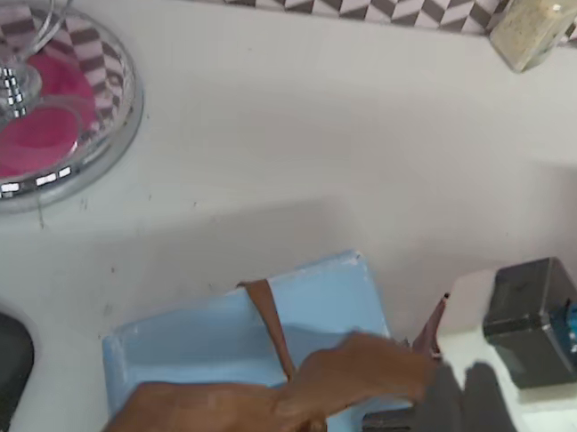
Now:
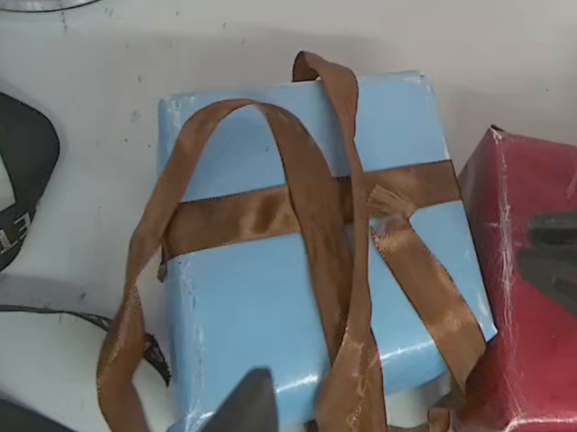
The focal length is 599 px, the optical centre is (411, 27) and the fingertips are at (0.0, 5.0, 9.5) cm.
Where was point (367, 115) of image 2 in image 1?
[297, 316]
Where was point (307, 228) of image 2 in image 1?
out of view
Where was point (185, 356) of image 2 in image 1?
out of view
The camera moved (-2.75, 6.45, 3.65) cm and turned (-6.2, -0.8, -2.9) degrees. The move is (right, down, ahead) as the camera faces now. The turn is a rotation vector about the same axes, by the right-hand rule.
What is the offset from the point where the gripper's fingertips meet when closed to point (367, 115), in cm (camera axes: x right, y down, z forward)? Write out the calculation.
Same point in image 1: (297, 316)
Lens distortion: small, but non-square pixels can throw off triangulation
Estimated depth ~ 31.1 cm
Right of the camera ~ -2.3 cm
Down from the camera ~ 4.3 cm
From the fingertips = (right, down, depth) - fingertips = (-2.3, 4.3, 31.1) - (0.0, 5.0, 9.5) = (-2.3, -0.7, 21.6) cm
Is that point where the fingertips would close? no
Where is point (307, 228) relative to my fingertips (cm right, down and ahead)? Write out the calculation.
Same point in image 1: out of view, so can't triangulate
Estimated depth ~ 26.5 cm
Right of the camera ~ -4.6 cm
Down from the camera ~ 8.3 cm
From the fingertips = (right, down, depth) - fingertips = (-4.6, 8.3, 26.5) - (0.0, 5.0, 9.5) = (-4.6, 3.3, 17.0) cm
Is that point where the fingertips would close? no
